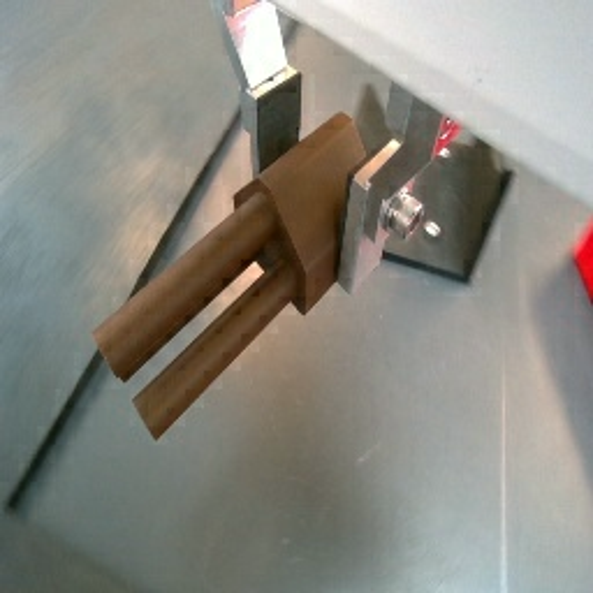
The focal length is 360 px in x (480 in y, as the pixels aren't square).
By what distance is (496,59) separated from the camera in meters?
0.060

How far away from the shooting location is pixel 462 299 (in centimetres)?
25.4

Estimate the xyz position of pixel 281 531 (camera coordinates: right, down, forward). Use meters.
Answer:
(-0.004, 0.091, 0.189)

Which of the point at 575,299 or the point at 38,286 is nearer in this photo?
the point at 38,286

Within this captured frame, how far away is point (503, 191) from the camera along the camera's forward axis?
0.210 meters

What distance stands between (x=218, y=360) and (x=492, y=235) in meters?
0.251

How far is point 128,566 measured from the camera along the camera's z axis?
0.183 metres

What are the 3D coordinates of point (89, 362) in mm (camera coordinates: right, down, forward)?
(-127, 30, 229)

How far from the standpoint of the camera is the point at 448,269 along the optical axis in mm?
259

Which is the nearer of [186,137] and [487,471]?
[487,471]

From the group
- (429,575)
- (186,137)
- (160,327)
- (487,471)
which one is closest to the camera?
(160,327)

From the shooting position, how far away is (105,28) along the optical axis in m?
0.280

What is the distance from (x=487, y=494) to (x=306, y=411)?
0.340ft

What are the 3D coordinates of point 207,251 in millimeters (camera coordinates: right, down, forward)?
(-26, -11, 115)

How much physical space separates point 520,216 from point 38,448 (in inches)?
14.17

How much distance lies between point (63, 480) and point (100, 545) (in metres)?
0.039

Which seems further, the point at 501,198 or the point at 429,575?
the point at 501,198

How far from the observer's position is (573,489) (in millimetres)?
194

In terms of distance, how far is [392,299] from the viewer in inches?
10.09

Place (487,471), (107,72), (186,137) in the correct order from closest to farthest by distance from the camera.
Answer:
(487,471), (107,72), (186,137)

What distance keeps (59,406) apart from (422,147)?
223mm

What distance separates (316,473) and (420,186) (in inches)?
7.77

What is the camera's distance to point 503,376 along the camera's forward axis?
22.6cm
